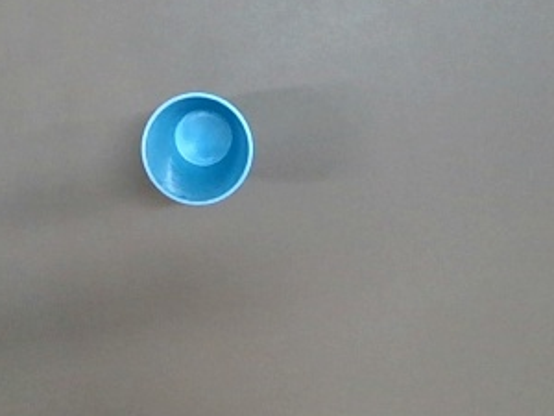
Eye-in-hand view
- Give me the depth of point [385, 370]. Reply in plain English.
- Looking through the camera, point [385, 370] is about 64.2 centimetres away.
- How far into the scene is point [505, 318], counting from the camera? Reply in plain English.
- The distance from the camera to point [505, 318] is 63.7 centimetres.
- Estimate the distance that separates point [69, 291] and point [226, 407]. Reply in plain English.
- Point [226, 407] lies at a distance from point [69, 291] of about 17.3 centimetres.
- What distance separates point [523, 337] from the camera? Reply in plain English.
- From the lens, point [523, 337] is about 64.1 centimetres away.
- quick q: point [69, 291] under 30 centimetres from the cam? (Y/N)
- N
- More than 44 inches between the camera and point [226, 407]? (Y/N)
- N
